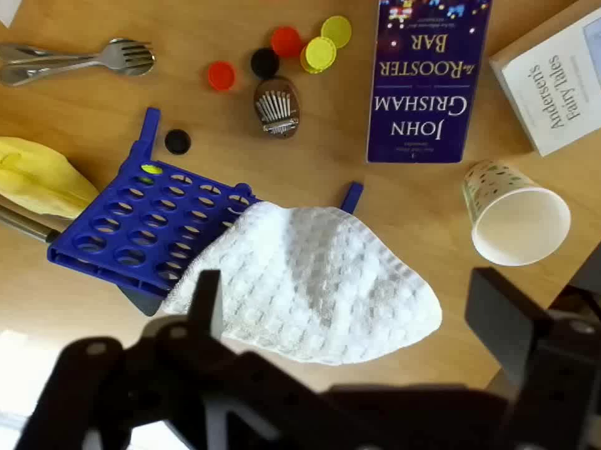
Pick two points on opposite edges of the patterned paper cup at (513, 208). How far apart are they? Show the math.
True span ≈ 9.2 cm
Opposite edges: (484, 258), (531, 179)
Span in the image = √((531 - 484)² + (258 - 179)²) = 92 px
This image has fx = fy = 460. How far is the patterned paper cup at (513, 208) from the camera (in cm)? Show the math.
Distance from the camera = focal length × true span / span in the image = 460 × 9.2 / 92 = 46.0 cm
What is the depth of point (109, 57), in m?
0.52
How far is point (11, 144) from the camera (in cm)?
56.9
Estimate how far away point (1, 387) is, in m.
0.89
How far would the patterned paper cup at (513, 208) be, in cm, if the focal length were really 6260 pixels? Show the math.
Distance from the camera = focal length × true span / span in the image = 6260 × 9.2 / 92 = 626.0 cm
